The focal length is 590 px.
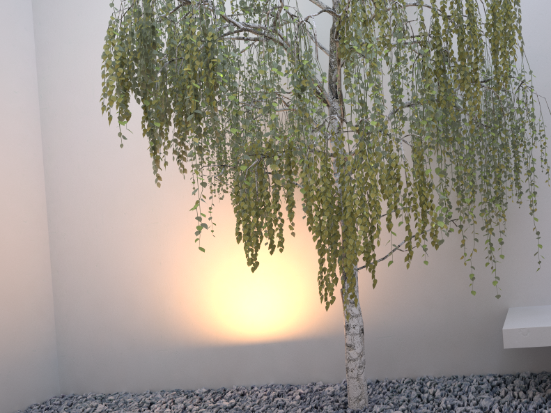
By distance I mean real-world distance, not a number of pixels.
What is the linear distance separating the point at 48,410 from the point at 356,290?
2.30m

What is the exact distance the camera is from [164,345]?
4.40 metres

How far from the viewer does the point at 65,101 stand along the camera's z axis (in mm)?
4745

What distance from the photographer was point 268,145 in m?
2.60

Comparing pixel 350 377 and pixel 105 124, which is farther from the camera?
pixel 105 124

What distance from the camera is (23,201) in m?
4.63

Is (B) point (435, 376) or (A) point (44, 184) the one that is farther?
(A) point (44, 184)

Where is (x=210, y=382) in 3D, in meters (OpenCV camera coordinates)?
(-0.40, 1.20, 4.25)

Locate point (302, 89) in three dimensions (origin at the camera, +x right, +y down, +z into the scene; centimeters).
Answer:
(10, -49, 255)

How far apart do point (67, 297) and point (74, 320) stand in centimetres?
18

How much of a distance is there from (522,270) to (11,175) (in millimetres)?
3432

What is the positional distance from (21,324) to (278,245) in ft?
8.78

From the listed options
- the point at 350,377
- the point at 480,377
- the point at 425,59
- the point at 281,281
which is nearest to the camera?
the point at 425,59

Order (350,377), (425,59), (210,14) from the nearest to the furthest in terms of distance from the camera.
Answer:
1. (425,59)
2. (210,14)
3. (350,377)

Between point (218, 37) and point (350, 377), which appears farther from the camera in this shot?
point (350, 377)

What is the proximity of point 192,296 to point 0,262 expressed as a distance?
118 centimetres

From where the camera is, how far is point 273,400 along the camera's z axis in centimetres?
374

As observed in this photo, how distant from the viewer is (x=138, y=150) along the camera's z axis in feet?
14.8

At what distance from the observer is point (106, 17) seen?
4.62m

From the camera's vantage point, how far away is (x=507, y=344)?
2.77m

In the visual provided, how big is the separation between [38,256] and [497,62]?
3446mm

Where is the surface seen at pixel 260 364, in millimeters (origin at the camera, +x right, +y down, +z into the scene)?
(-75, 1060, 4094)

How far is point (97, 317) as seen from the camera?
15.2 ft
